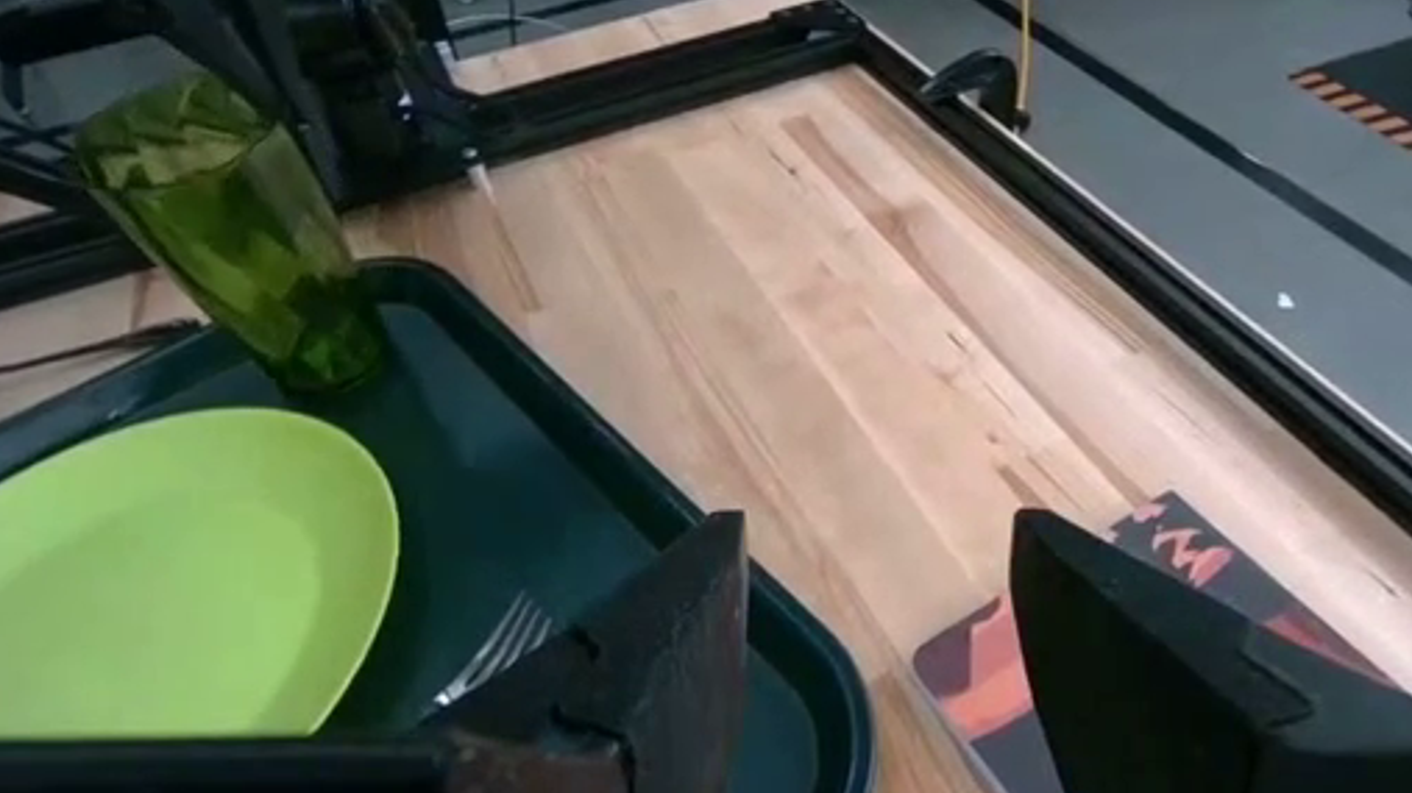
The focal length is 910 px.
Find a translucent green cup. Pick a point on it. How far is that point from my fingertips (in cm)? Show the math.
Where the fingertips would meet: at (896, 542), depth: about 10.9 cm
Translucent green cup: at (218, 223), depth: about 38.9 cm
Ahead = object depth - fingertip depth = 38.9 - 10.9 = 28.0 cm
Right of the fingertips: about -26.6 cm
Down from the fingertips: about -9.0 cm
Total distance = sqrt(ahead^2 + right^2 + down^2) = sqrt(28.0^2 + (-26.6)^2 + (-9.0)^2) = 39.7 cm
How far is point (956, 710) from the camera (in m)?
0.350
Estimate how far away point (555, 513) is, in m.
0.434
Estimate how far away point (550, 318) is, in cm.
53.4
